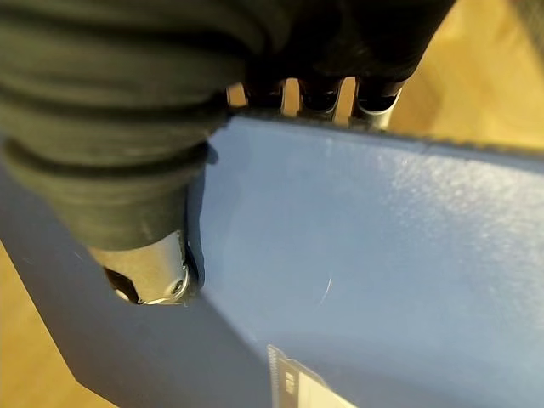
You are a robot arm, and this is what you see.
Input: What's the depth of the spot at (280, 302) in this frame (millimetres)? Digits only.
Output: 92
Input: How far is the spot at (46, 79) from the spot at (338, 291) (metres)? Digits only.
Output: 0.080
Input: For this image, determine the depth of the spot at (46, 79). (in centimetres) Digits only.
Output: 3.5
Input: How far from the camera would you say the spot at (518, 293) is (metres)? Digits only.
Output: 0.061
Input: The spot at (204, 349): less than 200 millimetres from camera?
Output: yep
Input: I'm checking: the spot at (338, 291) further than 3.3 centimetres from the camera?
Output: yep
